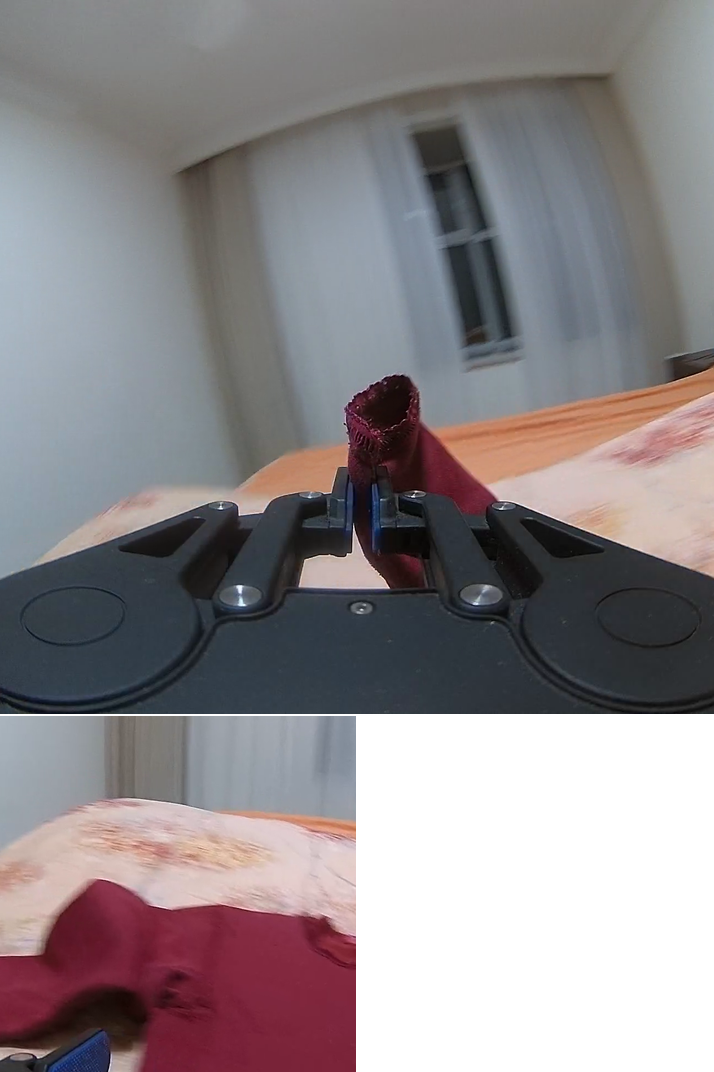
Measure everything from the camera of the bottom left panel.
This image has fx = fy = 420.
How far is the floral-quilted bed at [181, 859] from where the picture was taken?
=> 57.1 centimeters
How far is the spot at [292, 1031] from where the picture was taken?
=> 28.5 centimeters
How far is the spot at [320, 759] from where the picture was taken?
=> 241.2 centimeters
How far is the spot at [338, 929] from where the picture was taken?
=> 43.2 centimeters
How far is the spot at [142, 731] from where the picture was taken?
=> 259.3 centimeters
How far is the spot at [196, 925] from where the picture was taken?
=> 41.2 centimeters
